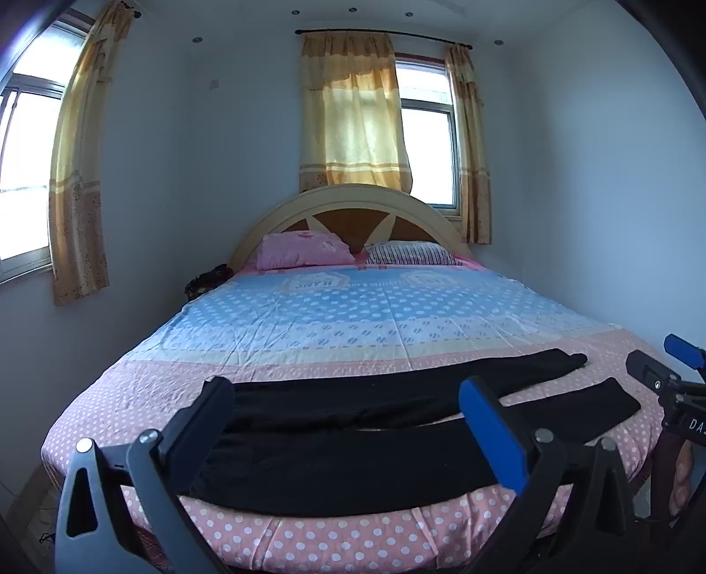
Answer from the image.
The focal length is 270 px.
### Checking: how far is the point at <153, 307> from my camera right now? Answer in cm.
157.5 centimetres

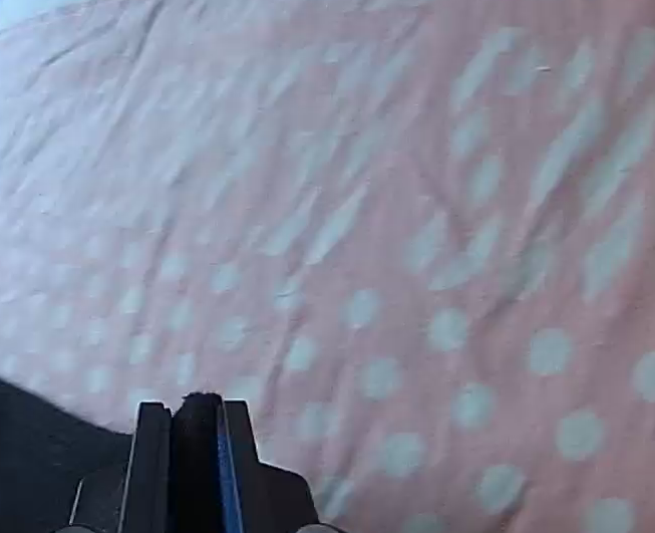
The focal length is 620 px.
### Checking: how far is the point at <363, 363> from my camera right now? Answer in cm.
14.7 centimetres

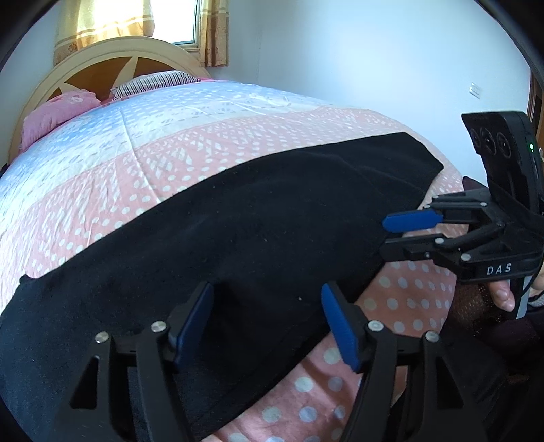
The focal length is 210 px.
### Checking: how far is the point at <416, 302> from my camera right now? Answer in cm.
12.7 centimetres

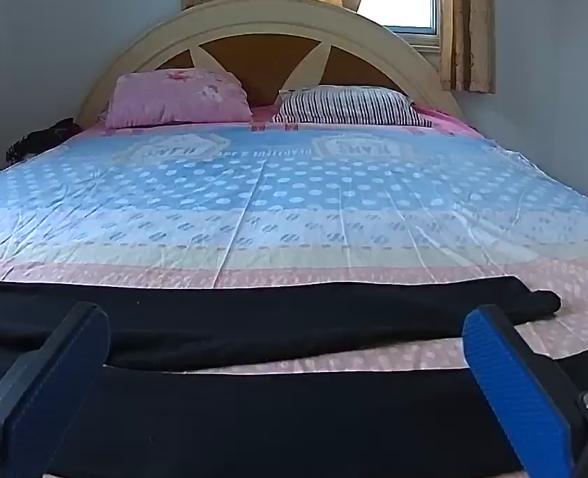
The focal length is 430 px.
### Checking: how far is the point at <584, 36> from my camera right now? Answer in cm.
157.6 centimetres

